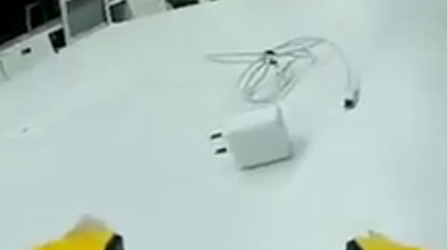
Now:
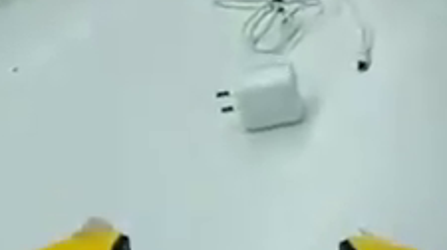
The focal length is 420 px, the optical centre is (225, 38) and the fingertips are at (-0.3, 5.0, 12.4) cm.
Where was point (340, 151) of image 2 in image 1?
[328, 180]
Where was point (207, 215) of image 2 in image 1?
[202, 244]
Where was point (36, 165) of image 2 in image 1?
[42, 211]
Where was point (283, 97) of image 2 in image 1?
[271, 136]
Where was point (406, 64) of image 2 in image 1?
[393, 99]
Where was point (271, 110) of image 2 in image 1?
[261, 148]
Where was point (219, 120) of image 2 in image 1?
[214, 161]
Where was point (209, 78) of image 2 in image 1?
[204, 124]
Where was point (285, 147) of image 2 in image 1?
[277, 182]
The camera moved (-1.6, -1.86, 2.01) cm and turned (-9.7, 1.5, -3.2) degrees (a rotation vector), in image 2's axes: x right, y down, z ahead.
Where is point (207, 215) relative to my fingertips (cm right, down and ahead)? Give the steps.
Same point in image 1: (202, 244)
Lens distortion: too large to triangulate
Estimated depth ~ 22.3 cm
Right of the camera ~ -1.0 cm
Down from the camera ~ 10.0 cm
From the fingertips = (right, down, depth) - fingertips = (-1.0, 10.0, 22.3) - (-0.3, 5.0, 12.4) = (-0.7, 5.0, 9.9) cm
Between the fingers? no
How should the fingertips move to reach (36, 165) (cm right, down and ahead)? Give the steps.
Same point in image 1: (42, 211)
Lens distortion: too large to triangulate
Estimated depth ~ 30.8 cm
Right of the camera ~ -15.5 cm
Down from the camera ~ 10.4 cm
From the fingertips = (right, down, depth) - fingertips = (-15.5, 10.4, 30.8) - (-0.3, 5.0, 12.4) = (-15.2, 5.4, 18.4) cm
Between the fingers? no
